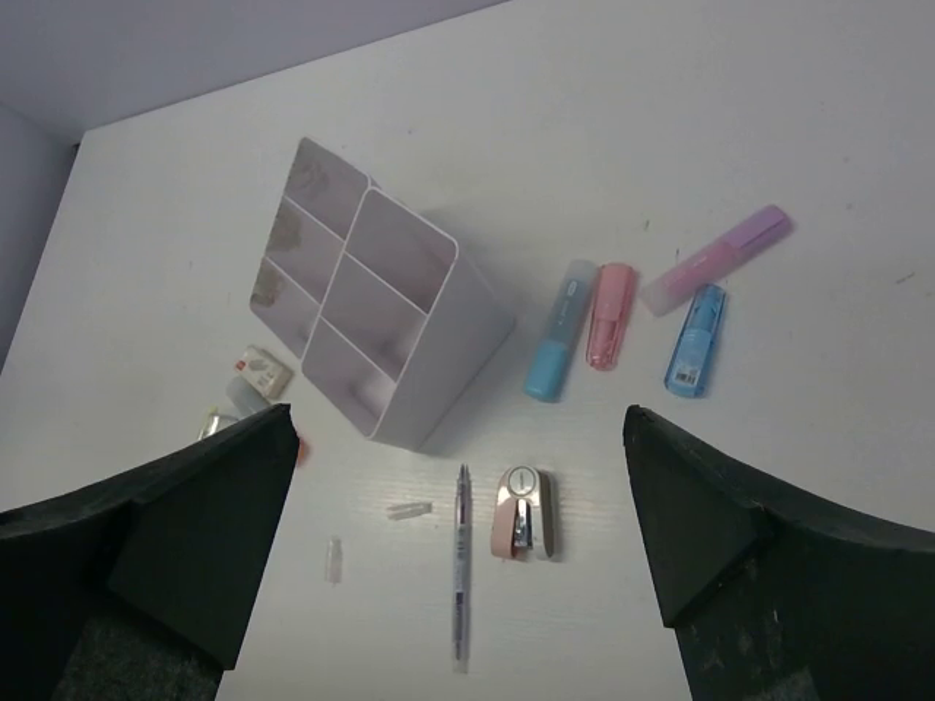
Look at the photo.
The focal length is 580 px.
Query: how much further forward from the jaw tips to the pen @ (462, 497)
Measure in cm.
Result: Counting only the direction the gripper points, the pen @ (462, 497) is ahead of the jaw tips by 11.6 centimeters.
